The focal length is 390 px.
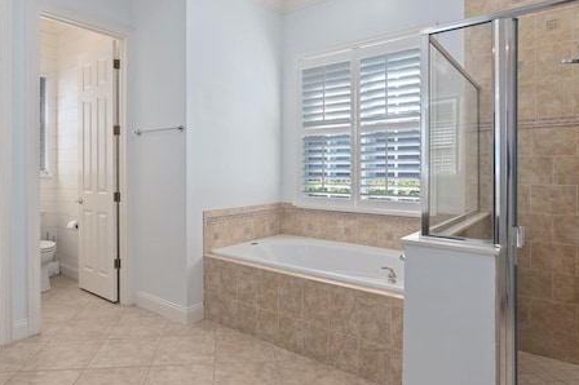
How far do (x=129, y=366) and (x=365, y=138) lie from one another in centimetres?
239

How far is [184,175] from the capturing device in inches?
112

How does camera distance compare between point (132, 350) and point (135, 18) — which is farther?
point (135, 18)

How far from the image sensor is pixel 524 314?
5.32ft

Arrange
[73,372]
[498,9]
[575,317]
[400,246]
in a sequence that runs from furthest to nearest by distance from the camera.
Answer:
[400,246] > [498,9] > [73,372] > [575,317]

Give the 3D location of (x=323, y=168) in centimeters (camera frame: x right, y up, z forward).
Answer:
(30, 23, 356)

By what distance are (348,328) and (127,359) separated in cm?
134

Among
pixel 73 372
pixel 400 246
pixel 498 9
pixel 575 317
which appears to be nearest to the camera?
pixel 575 317

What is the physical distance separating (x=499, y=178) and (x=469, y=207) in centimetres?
20

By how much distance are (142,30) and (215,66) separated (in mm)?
699

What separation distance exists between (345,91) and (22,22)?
2483 millimetres

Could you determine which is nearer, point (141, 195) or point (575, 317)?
point (575, 317)

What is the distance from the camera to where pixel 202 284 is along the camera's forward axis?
2995 millimetres

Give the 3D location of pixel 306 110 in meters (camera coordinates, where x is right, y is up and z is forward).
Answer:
(0.15, 0.78, 3.62)

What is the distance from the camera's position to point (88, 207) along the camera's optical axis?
3410mm

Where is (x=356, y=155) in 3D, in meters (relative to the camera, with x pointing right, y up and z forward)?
(0.56, 0.32, 3.36)

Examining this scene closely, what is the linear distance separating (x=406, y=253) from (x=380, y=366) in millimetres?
802

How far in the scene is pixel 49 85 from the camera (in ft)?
13.4

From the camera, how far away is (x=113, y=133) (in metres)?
3.15

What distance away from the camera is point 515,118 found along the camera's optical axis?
1561mm

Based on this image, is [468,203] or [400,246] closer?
[468,203]

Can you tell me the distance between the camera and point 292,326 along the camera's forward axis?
2.52 m

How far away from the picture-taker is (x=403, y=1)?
3.00 m
